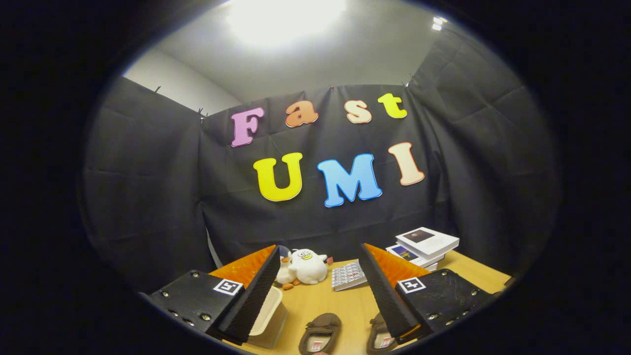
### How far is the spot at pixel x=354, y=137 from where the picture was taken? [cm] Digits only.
101.8

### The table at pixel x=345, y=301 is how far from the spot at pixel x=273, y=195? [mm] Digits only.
795

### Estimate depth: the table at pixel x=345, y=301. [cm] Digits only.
42.0

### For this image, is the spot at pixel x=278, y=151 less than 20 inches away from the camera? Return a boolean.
False

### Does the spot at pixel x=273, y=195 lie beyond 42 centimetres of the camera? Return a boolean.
True

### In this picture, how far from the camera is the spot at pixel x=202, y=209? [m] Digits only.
0.965

